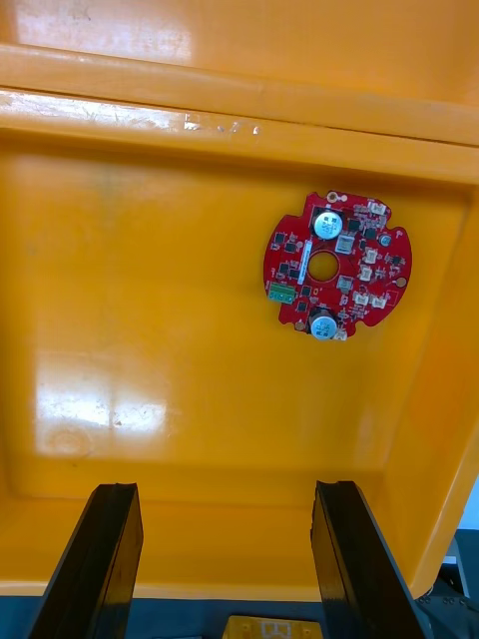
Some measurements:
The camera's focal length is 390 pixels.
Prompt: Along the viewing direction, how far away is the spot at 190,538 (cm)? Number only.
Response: 29.6

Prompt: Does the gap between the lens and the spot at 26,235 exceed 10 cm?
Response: yes

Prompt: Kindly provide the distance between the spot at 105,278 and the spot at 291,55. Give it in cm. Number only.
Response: 16.7

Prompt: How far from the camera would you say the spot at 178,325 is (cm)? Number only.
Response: 26.4

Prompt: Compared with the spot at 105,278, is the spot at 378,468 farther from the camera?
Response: yes

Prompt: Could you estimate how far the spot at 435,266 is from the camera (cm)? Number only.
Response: 25.8

